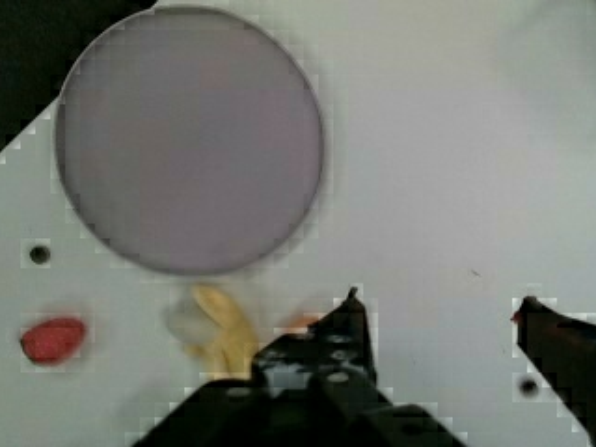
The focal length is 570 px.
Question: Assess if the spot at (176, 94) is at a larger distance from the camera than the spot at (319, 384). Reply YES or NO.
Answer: YES

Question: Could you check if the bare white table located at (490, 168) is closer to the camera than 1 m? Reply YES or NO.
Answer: YES

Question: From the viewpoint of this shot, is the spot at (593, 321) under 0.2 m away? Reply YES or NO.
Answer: NO

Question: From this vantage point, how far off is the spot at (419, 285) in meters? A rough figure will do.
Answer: 0.54 m

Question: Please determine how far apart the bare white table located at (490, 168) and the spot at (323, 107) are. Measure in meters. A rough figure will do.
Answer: 0.17 m

